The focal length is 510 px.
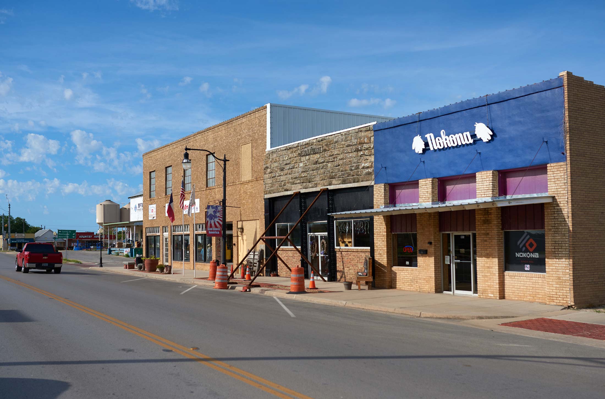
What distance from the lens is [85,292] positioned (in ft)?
63.6

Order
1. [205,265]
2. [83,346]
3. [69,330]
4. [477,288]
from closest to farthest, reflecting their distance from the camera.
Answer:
[83,346]
[69,330]
[477,288]
[205,265]

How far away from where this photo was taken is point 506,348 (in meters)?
9.35

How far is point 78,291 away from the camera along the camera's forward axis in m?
19.8

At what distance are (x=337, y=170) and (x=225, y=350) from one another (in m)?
14.3

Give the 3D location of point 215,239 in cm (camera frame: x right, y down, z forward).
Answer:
(-542, 247, 3206)

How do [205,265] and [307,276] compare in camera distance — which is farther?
[205,265]

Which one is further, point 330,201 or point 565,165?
point 330,201

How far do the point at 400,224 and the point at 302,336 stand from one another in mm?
10059

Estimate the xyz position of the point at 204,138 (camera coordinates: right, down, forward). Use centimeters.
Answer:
(-637, -398, 3334)

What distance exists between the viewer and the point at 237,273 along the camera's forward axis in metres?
28.6

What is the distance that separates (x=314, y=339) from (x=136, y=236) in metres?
74.1

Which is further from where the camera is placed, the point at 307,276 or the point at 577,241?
the point at 307,276

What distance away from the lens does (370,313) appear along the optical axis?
14094 millimetres

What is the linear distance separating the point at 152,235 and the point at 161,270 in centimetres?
1097

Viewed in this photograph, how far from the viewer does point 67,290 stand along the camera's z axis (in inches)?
797

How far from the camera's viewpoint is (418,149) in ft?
61.3

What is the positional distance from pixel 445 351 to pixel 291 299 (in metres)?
9.08

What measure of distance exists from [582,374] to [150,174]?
38928 mm

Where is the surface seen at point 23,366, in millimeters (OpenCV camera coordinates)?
(-4255, 2557, 7840)

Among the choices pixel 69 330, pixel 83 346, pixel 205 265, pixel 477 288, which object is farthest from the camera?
pixel 205 265

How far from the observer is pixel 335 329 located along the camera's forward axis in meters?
11.4

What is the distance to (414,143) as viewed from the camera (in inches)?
741
